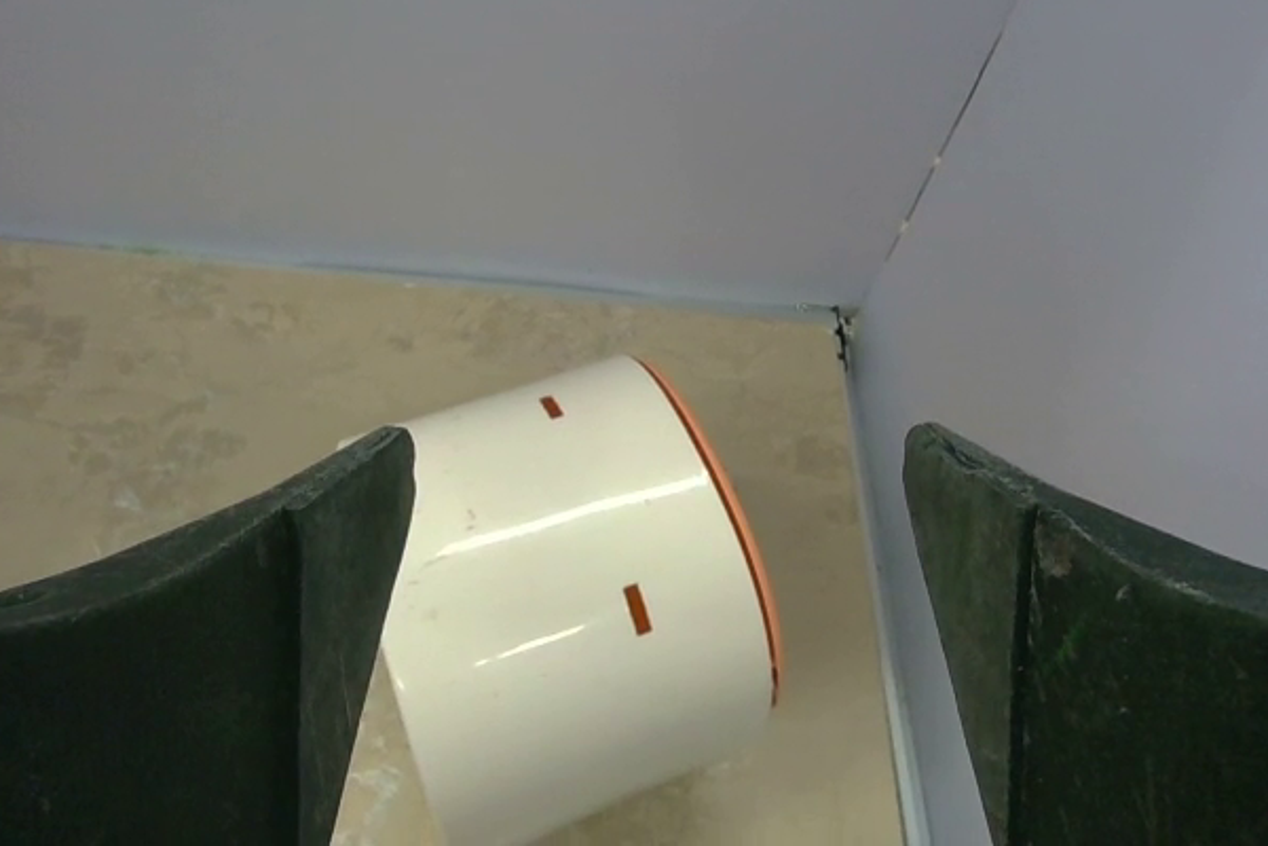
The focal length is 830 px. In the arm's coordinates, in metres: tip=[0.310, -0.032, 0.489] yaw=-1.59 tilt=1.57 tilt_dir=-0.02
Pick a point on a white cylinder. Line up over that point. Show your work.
White cylinder: pixel (582, 639)
Going straight down, the gripper lands at: (576, 781)
Error right in the picture: about -0.003 m
Error up in the picture: about 0.047 m
Picture right, in the arm's axes = (cos(yaw), sin(yaw)) = (cos(-1.59), sin(-1.59)) = (-0.019, -1.000)
Picture up, in the arm's axes = (-sin(yaw), cos(yaw)) = (1.000, -0.019)
Move = error right * picture right + error up * picture up = -0.003 * (-0.019, -1.000) + 0.047 * (1.000, -0.019) = (0.047, 0.002) m
Goal = tip + move = (0.310, -0.032) + (0.047, 0.002) = (0.357, -0.030) m
Distance to move = sqrt(0.047^2 + 0.002^2) = 0.047 m
Already lined up (within 0.02 m)? 0.047 >= 0.02, so no
